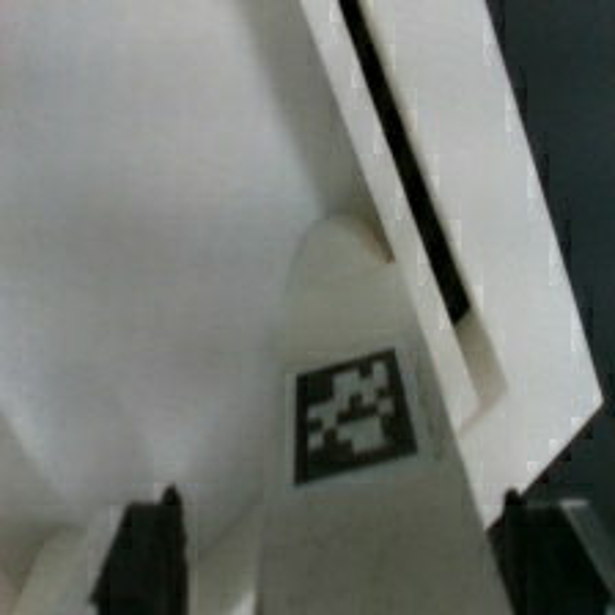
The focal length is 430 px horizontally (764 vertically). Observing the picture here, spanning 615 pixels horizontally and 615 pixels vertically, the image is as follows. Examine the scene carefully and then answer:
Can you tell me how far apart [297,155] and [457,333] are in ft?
0.173

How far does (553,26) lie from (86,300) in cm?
14.2

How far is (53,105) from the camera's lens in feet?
0.391

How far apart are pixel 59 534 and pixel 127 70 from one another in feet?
0.312

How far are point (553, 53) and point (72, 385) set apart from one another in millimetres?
154

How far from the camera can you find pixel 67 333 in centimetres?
13.5

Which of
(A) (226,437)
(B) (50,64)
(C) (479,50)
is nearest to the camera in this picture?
(C) (479,50)

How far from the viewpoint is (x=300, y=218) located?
0.417 feet

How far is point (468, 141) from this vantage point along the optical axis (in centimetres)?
9.8

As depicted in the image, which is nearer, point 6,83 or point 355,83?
point 355,83

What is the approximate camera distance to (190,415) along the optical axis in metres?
0.142

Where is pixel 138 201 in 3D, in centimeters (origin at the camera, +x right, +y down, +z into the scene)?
(-5.0, -1.6, 12.6)

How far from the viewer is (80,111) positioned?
0.393ft

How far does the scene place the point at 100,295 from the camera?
0.132 meters

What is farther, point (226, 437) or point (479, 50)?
point (226, 437)

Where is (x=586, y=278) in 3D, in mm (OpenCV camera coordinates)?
(86, -4, 136)

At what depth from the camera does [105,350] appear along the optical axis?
0.446 feet
